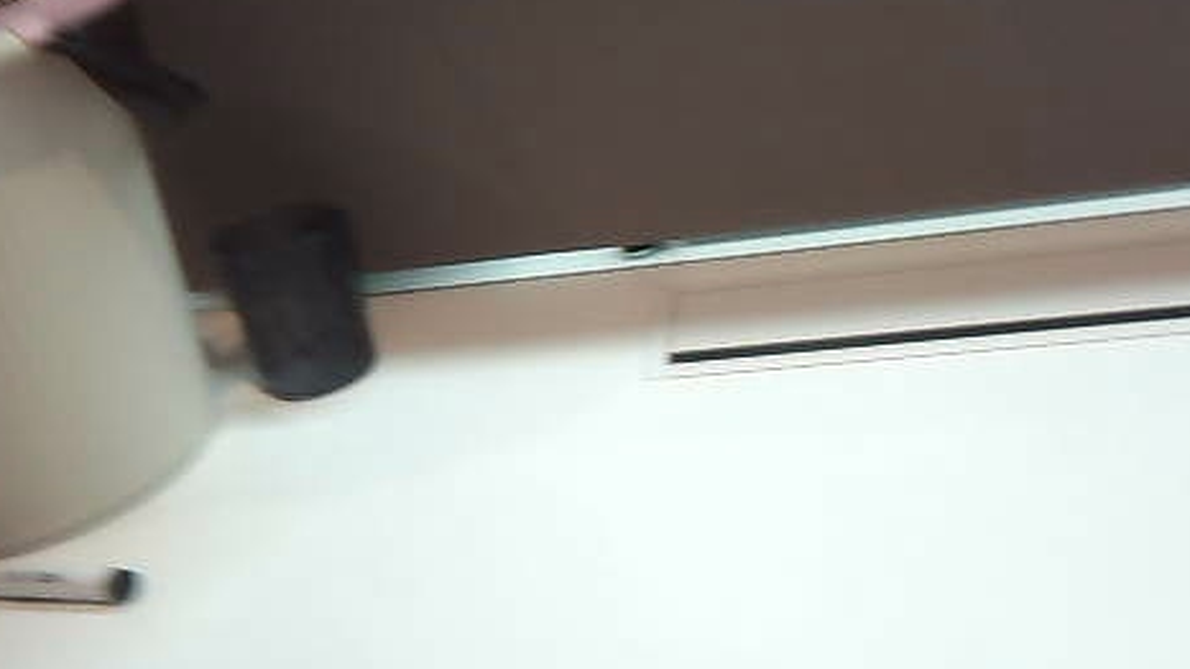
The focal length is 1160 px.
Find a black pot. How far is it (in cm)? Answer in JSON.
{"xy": [297, 297], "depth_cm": 67.2}
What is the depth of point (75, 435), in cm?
58.5
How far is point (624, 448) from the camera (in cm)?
59.7
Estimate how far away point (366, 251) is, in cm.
79.2
